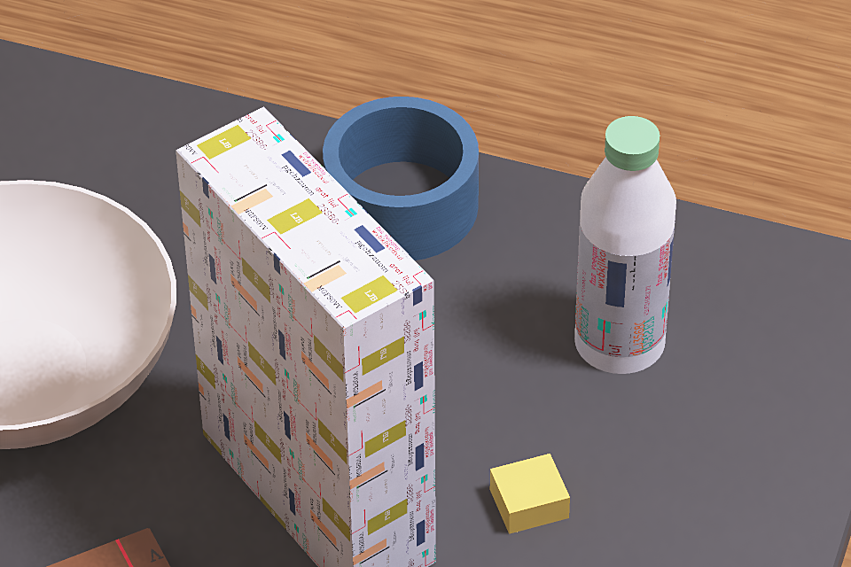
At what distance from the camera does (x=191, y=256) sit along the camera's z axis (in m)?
1.624

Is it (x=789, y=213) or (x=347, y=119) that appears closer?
(x=347, y=119)

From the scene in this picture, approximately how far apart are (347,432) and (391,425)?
30 mm

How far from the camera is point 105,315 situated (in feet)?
5.882

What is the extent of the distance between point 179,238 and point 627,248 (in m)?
0.307

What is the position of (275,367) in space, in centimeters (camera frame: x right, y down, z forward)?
(-7.9, 4.4, 159.3)

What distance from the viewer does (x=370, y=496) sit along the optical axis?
1598 mm

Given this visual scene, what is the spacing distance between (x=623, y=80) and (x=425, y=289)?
137.5 centimetres

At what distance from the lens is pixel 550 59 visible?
2.876m

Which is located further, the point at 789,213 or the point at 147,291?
the point at 789,213

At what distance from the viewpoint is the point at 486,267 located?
1.832m

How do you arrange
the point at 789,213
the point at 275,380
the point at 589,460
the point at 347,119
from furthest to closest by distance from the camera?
the point at 789,213, the point at 347,119, the point at 589,460, the point at 275,380

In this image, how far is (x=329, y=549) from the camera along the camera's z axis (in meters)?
1.652

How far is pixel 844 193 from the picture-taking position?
2.755m

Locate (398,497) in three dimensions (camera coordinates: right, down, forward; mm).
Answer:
(-14, 115, 1616)

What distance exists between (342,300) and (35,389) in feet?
1.081

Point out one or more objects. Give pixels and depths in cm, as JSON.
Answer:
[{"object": "block", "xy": [529, 493], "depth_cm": 169.1}]

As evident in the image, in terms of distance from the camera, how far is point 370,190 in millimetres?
1810
